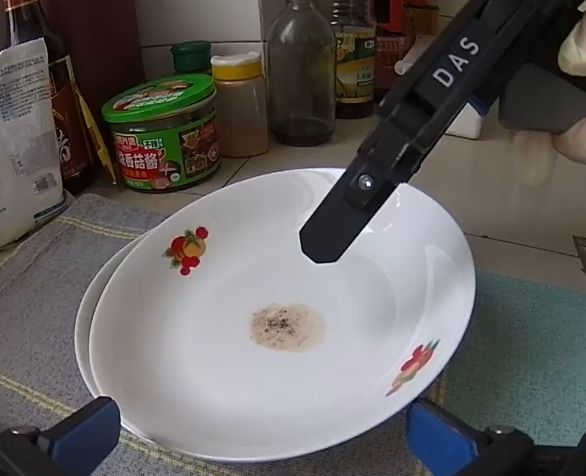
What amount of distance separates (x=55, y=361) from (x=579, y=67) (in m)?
0.301

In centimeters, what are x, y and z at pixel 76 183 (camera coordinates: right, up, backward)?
(-20.0, 5.5, -39.1)

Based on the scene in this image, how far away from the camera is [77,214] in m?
0.339

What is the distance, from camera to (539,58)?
169 millimetres

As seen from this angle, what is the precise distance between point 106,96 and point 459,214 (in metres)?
0.349

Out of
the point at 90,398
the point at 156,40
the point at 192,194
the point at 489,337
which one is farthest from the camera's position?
the point at 156,40

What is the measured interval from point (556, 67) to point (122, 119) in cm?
30.8

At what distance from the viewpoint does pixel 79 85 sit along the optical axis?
0.381 m

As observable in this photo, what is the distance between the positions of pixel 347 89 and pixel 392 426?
0.403 meters

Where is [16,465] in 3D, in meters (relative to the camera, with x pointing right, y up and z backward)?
(-0.054, -0.043, -0.068)

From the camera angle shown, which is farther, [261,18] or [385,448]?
[261,18]

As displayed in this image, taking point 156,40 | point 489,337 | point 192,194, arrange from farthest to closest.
point 156,40, point 192,194, point 489,337

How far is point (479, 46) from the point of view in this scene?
0.128 m

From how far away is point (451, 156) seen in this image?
0.443 m

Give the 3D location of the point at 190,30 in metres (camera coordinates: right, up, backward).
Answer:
(-0.106, 0.226, -0.446)

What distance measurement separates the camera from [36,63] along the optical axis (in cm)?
30.9

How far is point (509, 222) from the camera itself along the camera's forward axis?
0.339 meters

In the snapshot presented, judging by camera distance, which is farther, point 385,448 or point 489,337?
point 489,337

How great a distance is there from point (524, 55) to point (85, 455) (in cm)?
21.5

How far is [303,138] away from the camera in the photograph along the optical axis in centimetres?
45.3

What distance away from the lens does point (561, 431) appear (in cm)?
18.0

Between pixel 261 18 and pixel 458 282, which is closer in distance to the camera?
pixel 458 282

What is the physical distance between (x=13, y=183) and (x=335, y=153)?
0.295 meters
